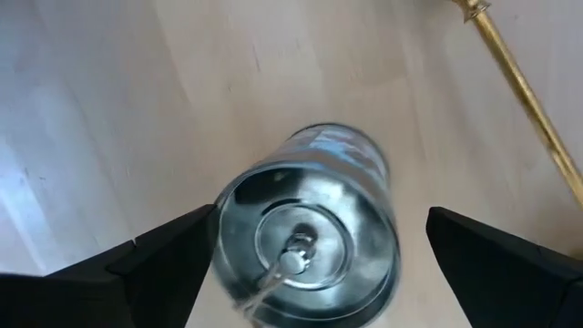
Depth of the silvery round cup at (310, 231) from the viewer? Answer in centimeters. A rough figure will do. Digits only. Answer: 11
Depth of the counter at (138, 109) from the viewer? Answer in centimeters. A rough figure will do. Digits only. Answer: 21
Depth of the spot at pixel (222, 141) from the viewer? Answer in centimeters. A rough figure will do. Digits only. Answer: 20
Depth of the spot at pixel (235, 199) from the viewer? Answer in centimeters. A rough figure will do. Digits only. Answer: 11
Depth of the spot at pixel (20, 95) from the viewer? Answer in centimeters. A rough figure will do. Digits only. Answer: 24
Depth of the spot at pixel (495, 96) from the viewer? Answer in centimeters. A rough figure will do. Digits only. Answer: 16
